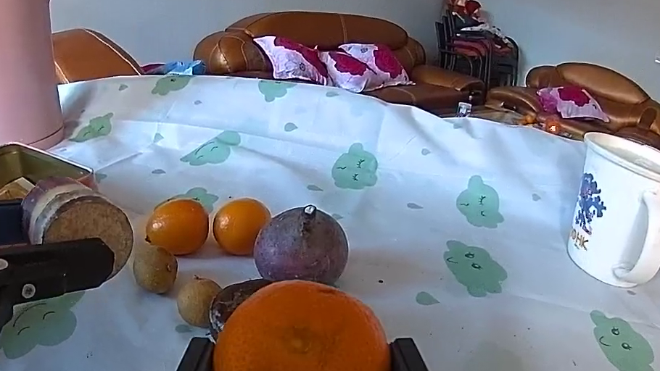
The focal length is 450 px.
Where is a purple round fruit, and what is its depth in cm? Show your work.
Location: (301, 247)
Endpoints: (256, 240), (348, 247)
Size in pixels = sqrt((348 - 256)^2 + (247 - 240)^2) = 92 px
Real size: about 5.0 cm
Distance from the camera = focal length * real size / size in pixels = 450 * 5.0 / 92 = 24.5 cm
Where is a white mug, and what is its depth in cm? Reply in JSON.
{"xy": [625, 228], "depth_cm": 25.4}
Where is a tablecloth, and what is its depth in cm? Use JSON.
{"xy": [513, 313], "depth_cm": 24.4}
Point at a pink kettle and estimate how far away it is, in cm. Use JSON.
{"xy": [4, 59], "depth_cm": 38.3}
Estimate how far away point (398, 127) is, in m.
0.429
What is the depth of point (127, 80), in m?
0.528
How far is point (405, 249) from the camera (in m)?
0.300
